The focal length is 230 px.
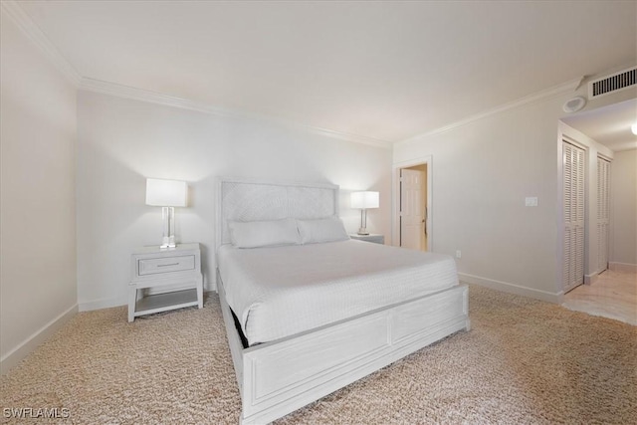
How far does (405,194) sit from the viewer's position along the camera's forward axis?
4832 millimetres

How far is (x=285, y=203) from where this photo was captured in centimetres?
351

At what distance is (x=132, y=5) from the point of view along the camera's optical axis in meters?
1.58

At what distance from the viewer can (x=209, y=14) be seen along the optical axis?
5.44 feet

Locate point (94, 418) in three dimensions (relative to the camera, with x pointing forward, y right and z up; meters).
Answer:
(1.20, -1.15, -1.06)

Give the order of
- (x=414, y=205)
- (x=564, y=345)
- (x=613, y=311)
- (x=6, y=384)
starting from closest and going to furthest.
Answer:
(x=6, y=384)
(x=564, y=345)
(x=613, y=311)
(x=414, y=205)

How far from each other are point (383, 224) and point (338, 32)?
3476mm

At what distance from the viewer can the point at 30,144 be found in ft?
5.97

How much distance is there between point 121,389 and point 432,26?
3.22 m

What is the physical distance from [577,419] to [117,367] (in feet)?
8.94

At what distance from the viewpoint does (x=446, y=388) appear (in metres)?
1.40

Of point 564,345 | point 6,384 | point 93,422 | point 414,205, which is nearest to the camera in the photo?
point 93,422

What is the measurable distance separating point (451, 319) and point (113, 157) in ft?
12.3

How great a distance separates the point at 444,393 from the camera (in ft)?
4.48

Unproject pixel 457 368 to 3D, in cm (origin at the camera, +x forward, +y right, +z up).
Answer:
(158, 94, -106)

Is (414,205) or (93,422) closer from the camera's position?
(93,422)

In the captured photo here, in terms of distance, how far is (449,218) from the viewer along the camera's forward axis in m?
3.76

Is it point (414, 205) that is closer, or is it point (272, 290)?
point (272, 290)

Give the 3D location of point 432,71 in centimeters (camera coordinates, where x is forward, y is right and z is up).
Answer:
(233, 114, 141)

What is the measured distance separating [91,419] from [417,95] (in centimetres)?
379

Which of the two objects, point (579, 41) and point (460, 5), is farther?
point (579, 41)

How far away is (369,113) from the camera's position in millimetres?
3348

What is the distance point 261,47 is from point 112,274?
2.81 metres
